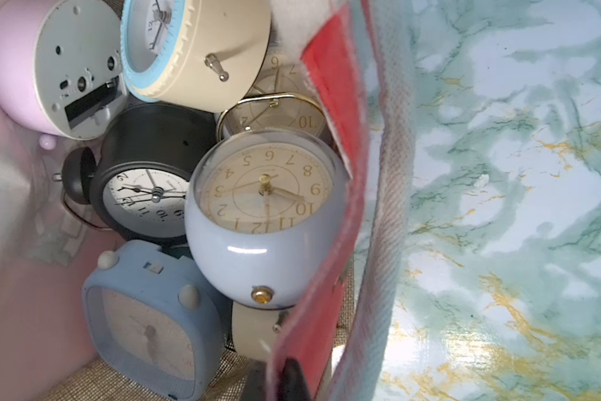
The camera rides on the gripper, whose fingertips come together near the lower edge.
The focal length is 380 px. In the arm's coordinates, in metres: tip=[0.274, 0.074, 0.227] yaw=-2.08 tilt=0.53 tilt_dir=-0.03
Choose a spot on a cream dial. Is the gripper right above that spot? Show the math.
Cream dial: at (270, 185)
Going straight down, the gripper lands at: (326, 236)
Error right in the picture ≈ -0.017 m
Error up in the picture ≈ 0.043 m
Picture right, in the arm's axes = (cos(yaw), sin(yaw)) = (cos(-2.08), sin(-2.08)) = (-0.487, -0.873)
Picture up, in the arm's axes = (-sin(yaw), cos(yaw)) = (0.873, -0.487)
Move = error right × picture right + error up × picture up = -0.017 × (-0.487, -0.873) + 0.043 × (0.873, -0.487) = (0.046, -0.006) m
Target = tip + move = (0.274, 0.074) + (0.046, -0.006) = (0.320, 0.068) m
Length of the move = √(0.046² + (-0.006)²) = 0.046 m
Lined up (within 0.02 m)? 0.046 ≥ 0.02, so no
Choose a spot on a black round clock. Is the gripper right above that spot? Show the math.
Black round clock: at (159, 137)
Going straight down, the gripper lands at: (326, 236)
Error right in the picture ≈ -0.091 m
Error up in the picture ≈ 0.067 m
Picture right, in the arm's axes = (cos(yaw), sin(yaw)) = (cos(-2.08), sin(-2.08)) = (-0.487, -0.873)
Picture up, in the arm's axes = (-sin(yaw), cos(yaw)) = (0.873, -0.487)
Move = error right × picture right + error up × picture up = -0.091 × (-0.487, -0.873) + 0.067 × (0.873, -0.487) = (0.103, 0.047) m
Target = tip + move = (0.274, 0.074) + (0.103, 0.047) = (0.377, 0.121) m
Length of the move = √(0.103² + 0.047²) = 0.113 m
Lined up (within 0.02 m)? 0.113 ≥ 0.02, so no
